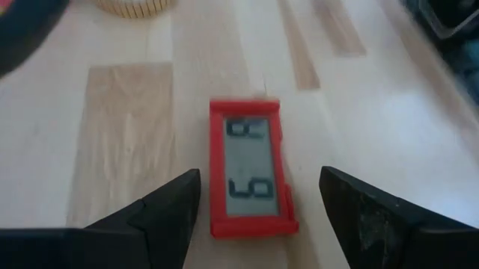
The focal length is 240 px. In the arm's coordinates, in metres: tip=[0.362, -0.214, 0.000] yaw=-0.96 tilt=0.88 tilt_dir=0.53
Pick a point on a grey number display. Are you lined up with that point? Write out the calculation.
Grey number display: at (251, 178)
Spot straight below the gripper: (263, 179)
Offset right in the image ≈ -0.006 m
Offset up in the image ≈ -0.001 m
Image right, in the arm's axes = (cos(yaw), sin(yaw)) = (cos(-0.96), sin(-0.96)) = (0.574, -0.819)
Image up, in the arm's axes = (-sin(yaw), cos(yaw)) = (0.819, 0.574)
Move = offset right * image right + offset up * image up = -0.006 * (0.574, -0.819) + (-0.001) * (0.819, 0.574) = (-0.004, 0.004) m
Goal = tip + move = (0.362, -0.214) + (-0.004, 0.004) = (0.358, -0.210) m
Distance to move = sqrt((-0.004)^2 + 0.004^2) = 0.006 m
Lined up (within 0.02 m)? 0.006 < 0.02, so yes
